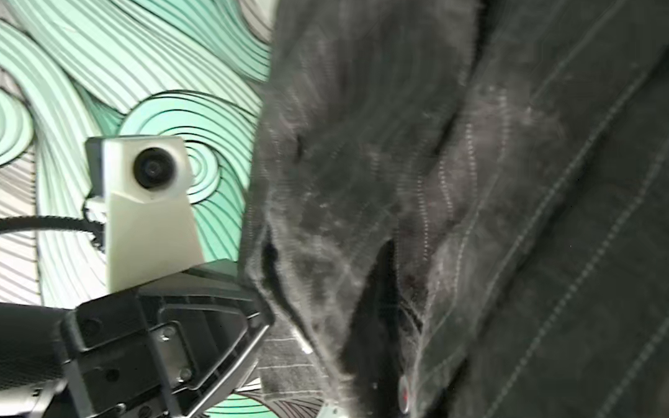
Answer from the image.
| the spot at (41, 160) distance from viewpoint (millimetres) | 624 |
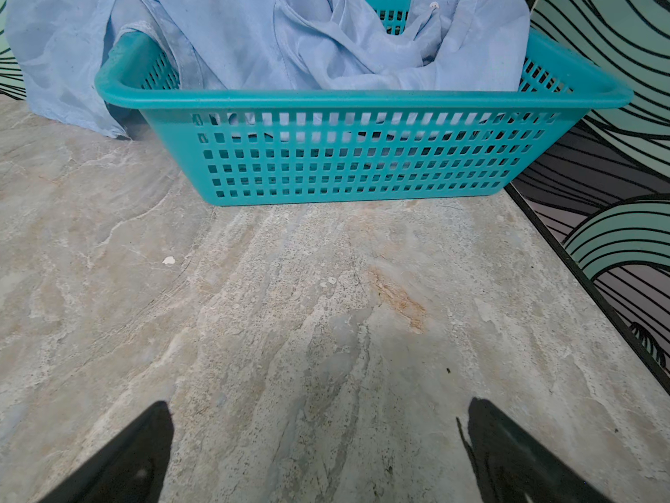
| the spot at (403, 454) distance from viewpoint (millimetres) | 161 |
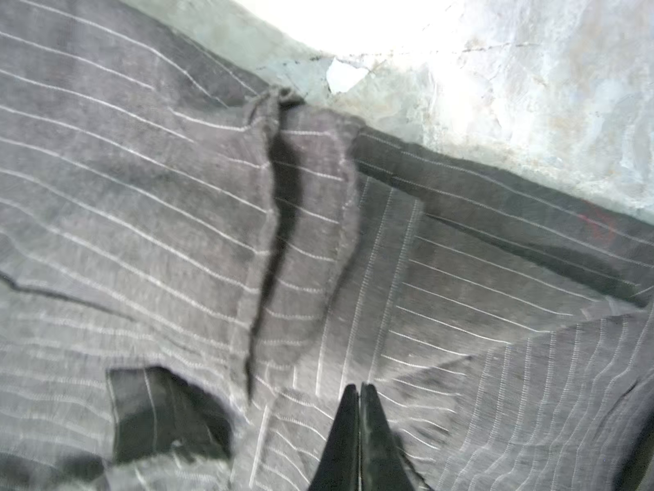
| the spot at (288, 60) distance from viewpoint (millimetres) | 137 |
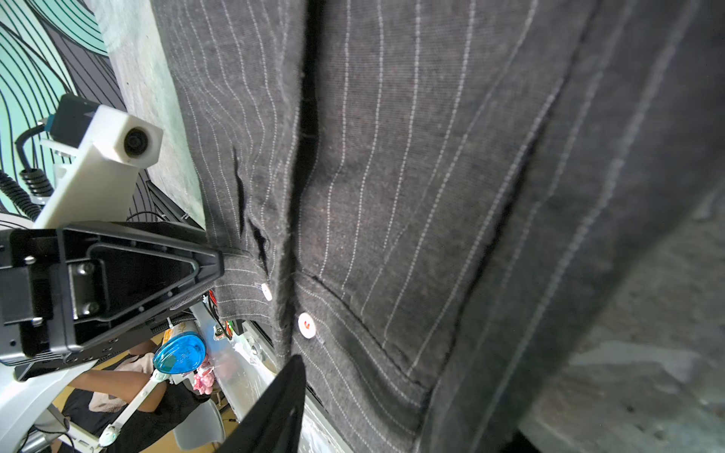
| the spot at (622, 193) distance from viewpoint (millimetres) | 47 |
